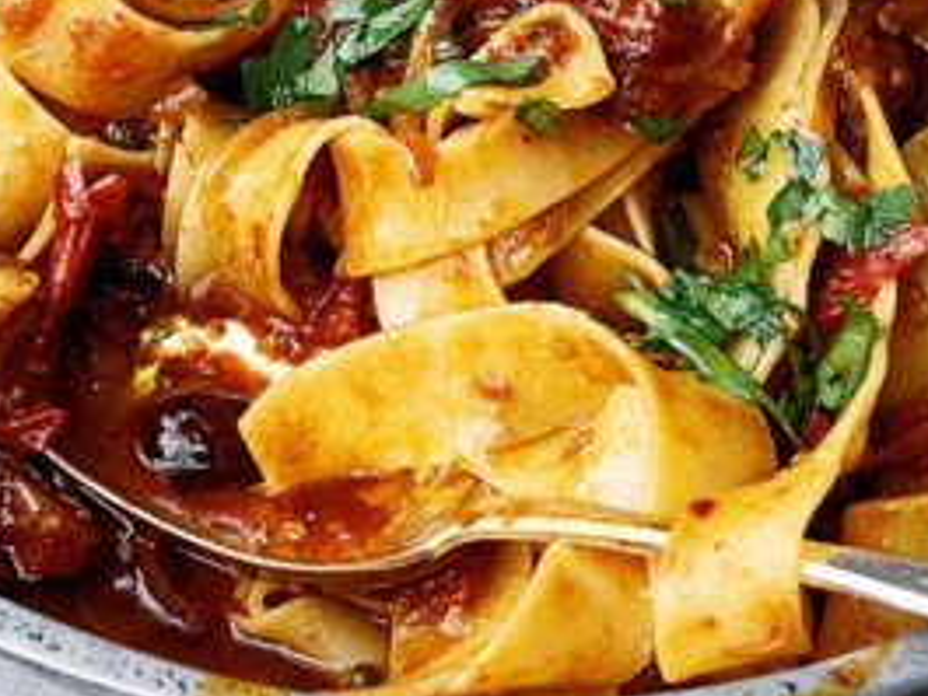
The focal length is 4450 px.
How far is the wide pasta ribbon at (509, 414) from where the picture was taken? 69.3 centimetres.
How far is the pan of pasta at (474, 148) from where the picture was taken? 70.0 centimetres.
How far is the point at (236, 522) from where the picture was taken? 68.8 centimetres.
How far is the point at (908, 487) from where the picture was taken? 68.3 centimetres.
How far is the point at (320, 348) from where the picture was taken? 70.6 centimetres.
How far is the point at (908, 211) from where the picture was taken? 69.9 centimetres.
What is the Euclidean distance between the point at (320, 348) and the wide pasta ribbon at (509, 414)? 3.3 centimetres.
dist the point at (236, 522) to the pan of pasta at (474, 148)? 6.9 centimetres.
